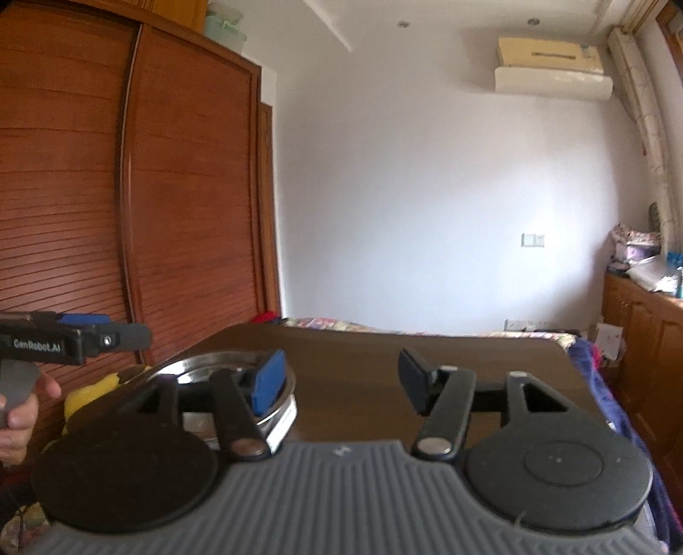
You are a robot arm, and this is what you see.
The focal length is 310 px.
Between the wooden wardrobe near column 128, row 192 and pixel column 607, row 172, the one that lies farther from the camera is pixel column 607, row 172.
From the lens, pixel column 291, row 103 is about 7.2 ft away.
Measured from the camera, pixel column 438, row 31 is 5.5 ft away.
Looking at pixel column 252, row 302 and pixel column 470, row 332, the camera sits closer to pixel column 252, row 302.
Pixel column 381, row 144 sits 6.6 ft from the camera.
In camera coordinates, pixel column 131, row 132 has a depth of 2.6 ft.
